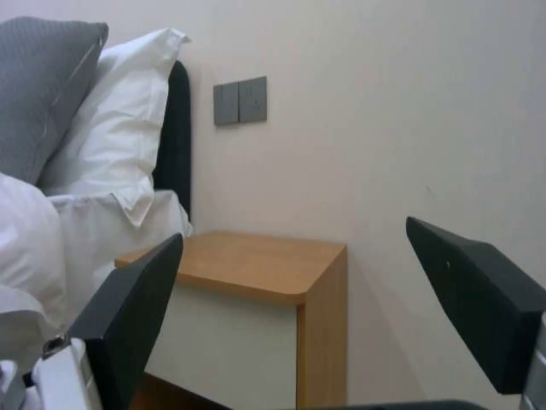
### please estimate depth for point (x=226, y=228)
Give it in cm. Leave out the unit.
85.6

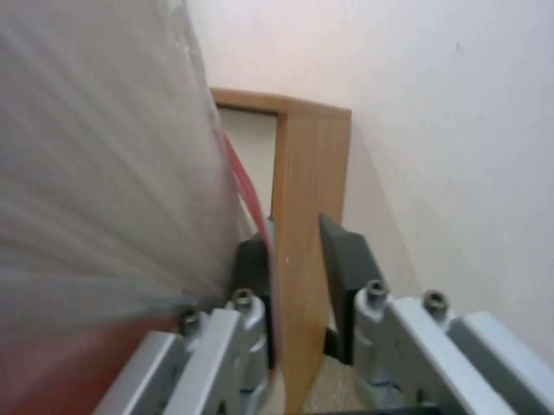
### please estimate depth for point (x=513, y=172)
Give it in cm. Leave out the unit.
49.5

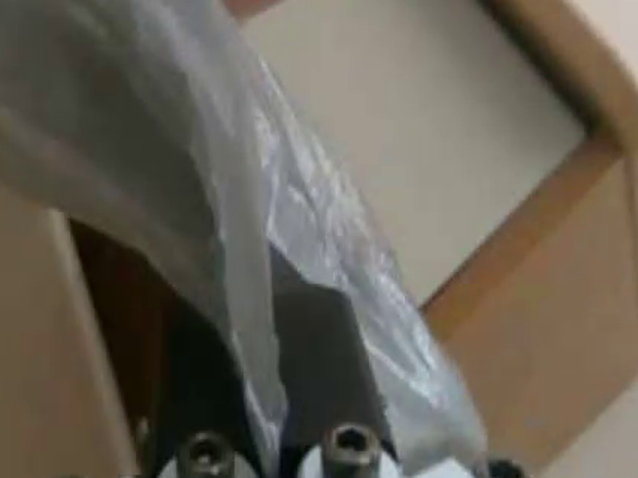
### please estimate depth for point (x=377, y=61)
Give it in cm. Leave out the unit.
33.9

